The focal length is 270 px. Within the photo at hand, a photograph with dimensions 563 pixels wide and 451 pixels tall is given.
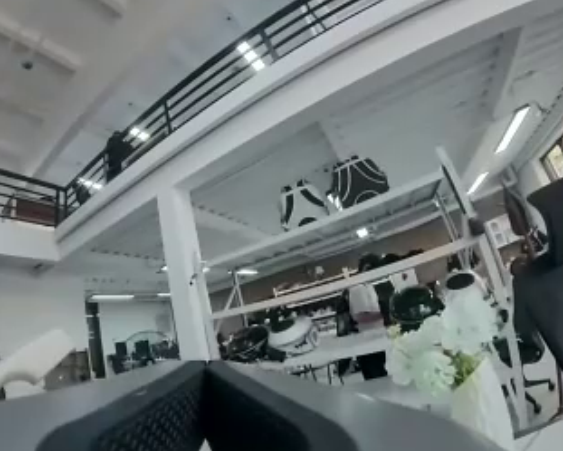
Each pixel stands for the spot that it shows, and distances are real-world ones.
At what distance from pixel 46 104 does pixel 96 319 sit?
219.98 inches

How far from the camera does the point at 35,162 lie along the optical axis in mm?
4329

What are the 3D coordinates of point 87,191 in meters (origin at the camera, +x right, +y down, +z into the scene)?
(-2.956, -0.552, 3.501)

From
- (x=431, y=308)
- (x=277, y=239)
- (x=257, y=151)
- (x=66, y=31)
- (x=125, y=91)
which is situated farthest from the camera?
(x=125, y=91)

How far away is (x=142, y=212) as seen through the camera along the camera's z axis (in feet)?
8.438

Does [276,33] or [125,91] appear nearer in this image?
[276,33]

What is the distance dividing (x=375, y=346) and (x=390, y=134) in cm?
224.6

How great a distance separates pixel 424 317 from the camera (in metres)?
1.504

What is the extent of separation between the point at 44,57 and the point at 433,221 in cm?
886.3

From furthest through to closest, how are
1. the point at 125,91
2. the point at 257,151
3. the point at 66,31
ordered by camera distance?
the point at 125,91 > the point at 66,31 > the point at 257,151

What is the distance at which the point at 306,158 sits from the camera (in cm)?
306.9

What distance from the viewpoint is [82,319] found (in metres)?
4.068

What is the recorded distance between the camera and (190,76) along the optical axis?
2658 mm

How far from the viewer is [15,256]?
249.9 cm

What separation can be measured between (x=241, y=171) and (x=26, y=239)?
10.288 feet

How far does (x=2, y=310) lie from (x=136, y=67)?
4.544 metres

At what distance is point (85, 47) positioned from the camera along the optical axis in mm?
3823

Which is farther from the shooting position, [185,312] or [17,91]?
[17,91]

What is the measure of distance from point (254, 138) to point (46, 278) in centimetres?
457.6

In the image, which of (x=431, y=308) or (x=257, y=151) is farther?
(x=257, y=151)

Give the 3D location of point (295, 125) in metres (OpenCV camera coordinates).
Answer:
(0.129, -0.757, 2.057)

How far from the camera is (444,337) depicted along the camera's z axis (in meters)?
0.259

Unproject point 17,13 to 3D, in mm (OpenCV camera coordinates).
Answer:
(-4198, -3765, 2504)
